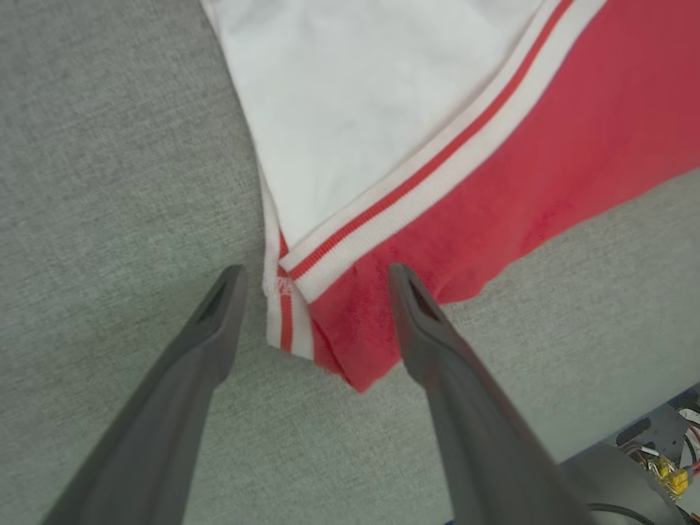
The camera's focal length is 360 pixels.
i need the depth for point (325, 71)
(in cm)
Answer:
10.7 centimeters.
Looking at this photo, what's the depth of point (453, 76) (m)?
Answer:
0.120 meters.
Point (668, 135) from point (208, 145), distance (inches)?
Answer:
6.9 inches.
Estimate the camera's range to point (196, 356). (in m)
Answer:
0.071 meters.
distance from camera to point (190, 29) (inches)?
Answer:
3.8 inches.
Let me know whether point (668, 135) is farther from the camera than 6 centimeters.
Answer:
Yes.
